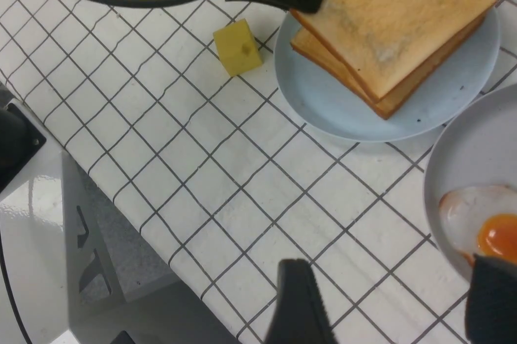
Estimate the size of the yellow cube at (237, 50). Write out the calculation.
Physical span: about 4.7 cm
Endpoints: (227, 26), (246, 70)
Span in the image = sqrt((246 - 227)^2 + (70 - 26)^2) = 48 px
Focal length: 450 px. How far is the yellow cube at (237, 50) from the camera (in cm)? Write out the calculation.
Distance = focal length * physical span / span in the image = 450 * 4.7 / 48 = 44.1 cm
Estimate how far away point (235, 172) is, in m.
0.432
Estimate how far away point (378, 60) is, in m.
0.372
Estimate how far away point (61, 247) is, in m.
0.518
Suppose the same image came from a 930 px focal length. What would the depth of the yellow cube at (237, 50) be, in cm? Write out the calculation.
Distance = focal length * physical span / span in the image = 930 * 4.7 / 48 = 91.1 cm
